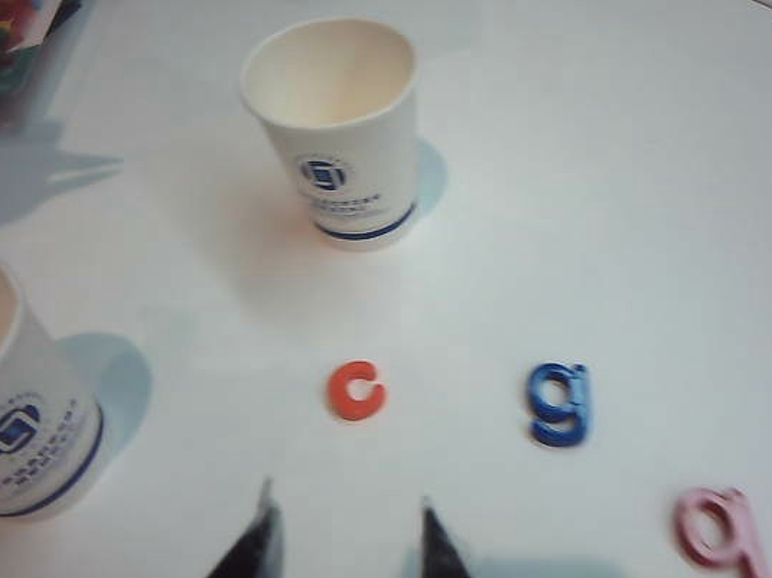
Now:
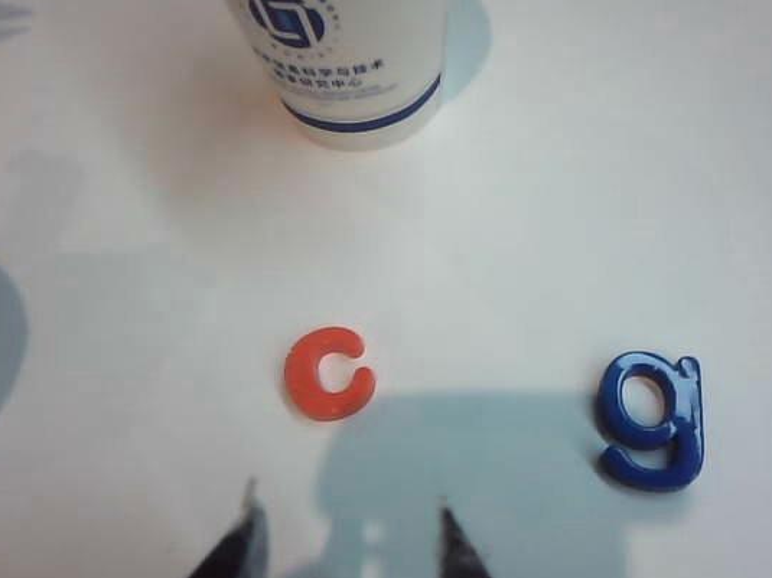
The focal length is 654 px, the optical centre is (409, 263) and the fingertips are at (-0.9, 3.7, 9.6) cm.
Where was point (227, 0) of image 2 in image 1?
[285, 166]
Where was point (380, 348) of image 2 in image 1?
[388, 372]
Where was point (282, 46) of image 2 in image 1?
[318, 189]
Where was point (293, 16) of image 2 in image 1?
[328, 173]
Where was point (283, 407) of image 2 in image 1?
[326, 414]
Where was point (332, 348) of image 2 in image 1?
[356, 375]
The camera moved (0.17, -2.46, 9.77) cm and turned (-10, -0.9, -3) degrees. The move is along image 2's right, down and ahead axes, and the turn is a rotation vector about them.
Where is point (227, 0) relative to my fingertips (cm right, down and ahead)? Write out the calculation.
Same point in image 1: (285, 166)
Lens distortion: small
Without the rotation = (285, 166) rotated by (10, 0.9, 3) degrees = (299, 39)
Shift in x = 299 - 227 = 72 px
Pixels from centre = 299 - 409 = -110 px
Depth = (focal length * move right - pixels from centre * move ahead) / shift = (654 * 0.17 - (-110) * 9.77) / 72 = (111.18 - (-1074.7)) / 72 = 1185.88 / 72 = 16.5 cm
Right of the camera = (x - centre x) * depth / focal length = (227 - 409) * 16.5 / 654 = -4.6 cm
Down from the camera = (y - centre y) * depth / focal length = (0 - 263) * 16.5 / 654 = -6.6 cm
From the fingertips = (right, down, depth) - fingertips = (-4.6, -6.6, 16.5) - (-0.9, 3.7, 9.6) = (-3.7, -10.3, 6.9) cm
Between the fingers? no
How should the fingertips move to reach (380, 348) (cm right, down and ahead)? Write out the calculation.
Same point in image 1: (388, 372)
Lens distortion: small
Without the rotation = (388, 372) rotated by (10, 0.9, 3) degrees = (396, 256)
Shift in y = 256 - 348 = -92 px
Pixels from centre = 256 - 263 = -7 px
Depth = (focal length * move down - pixels from centre * move ahead) / shift = (654 * (-2.46) - (-7) * 9.77) / (-92) = (-1608.84 - (-68.39)) / (-92) = -1540.45 / (-92) = 16.7 cm
Right of the camera = (x - centre x) * depth / focal length = (380 - 409) * 16.7 / 654 = -0.7 cm
Down from the camera = (y - centre y) * depth / focal length = (348 - 263) * 16.7 / 654 = 2.2 cm
From the fingertips = (right, down, depth) - fingertips = (-0.7, 2.2, 16.7) - (-0.9, 3.7, 9.6) = (0.2, -1.5, 7.1) cm
Between the fingers? no
